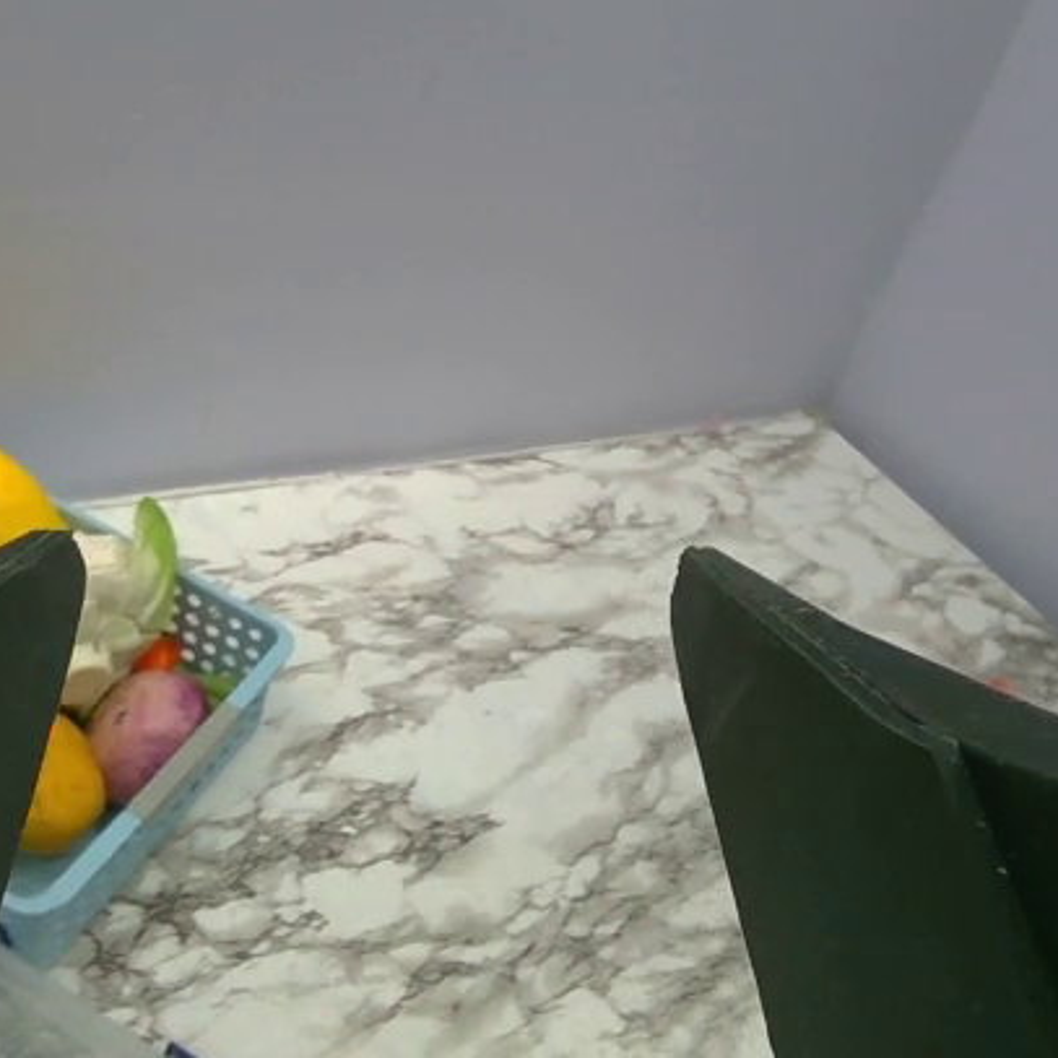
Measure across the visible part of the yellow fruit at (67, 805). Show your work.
True size ~ 5.6 cm
Endpoints: (53, 855), (85, 742)
Apparent size = sqrt((85 - 53)**2 + (855 - 742)**2) = 117 px
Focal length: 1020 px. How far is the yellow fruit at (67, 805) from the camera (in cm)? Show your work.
Depth = focal length * true size / apparent size = 1020 * 5.6 / 117 = 48.8 cm
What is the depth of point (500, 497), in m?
0.859
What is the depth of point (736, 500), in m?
0.917
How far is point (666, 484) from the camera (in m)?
0.916
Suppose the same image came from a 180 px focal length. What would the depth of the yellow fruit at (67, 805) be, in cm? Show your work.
Depth = focal length * true size / apparent size = 180 * 5.6 / 117 = 8.6 cm
